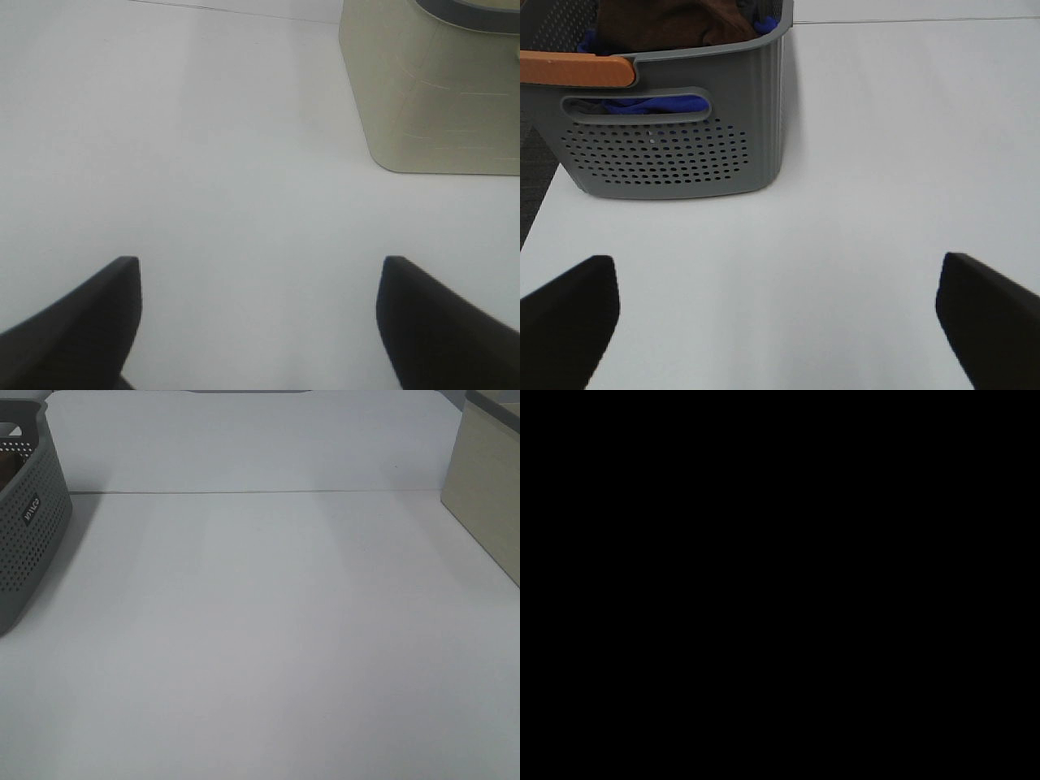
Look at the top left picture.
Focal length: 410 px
Operator: How much does the wrist need to advance for the fingertips to be even with the beige container @ (430, 96)? Measure in mm.
Robot: 275 millimetres
Operator: Is the beige container @ (430, 96) right of the gripper or left of it?
Robot: Right
